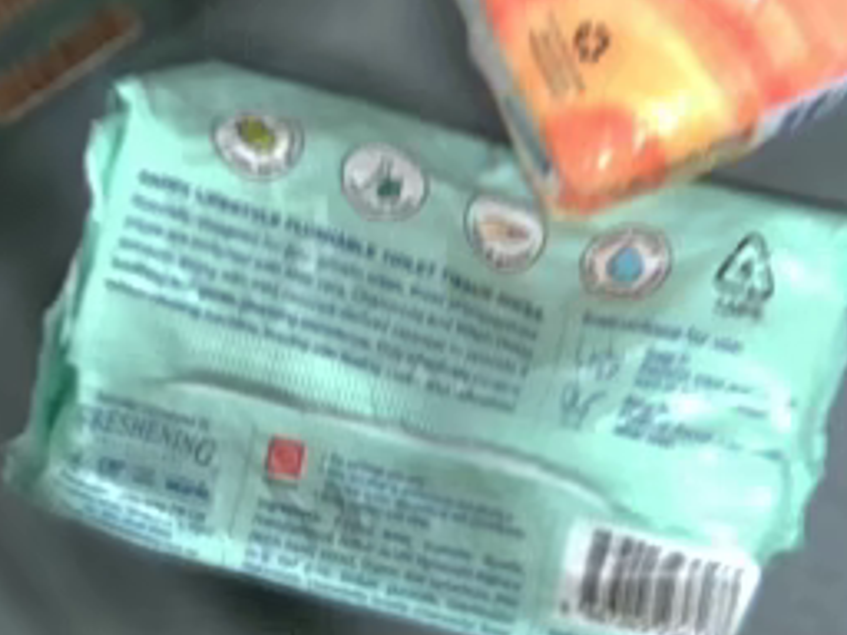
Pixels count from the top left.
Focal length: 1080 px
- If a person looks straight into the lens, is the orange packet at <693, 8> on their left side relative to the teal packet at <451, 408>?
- Yes.
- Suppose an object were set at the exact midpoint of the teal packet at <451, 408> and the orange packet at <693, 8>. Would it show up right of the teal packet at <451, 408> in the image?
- Yes.
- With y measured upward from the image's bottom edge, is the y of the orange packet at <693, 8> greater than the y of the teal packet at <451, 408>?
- Yes.
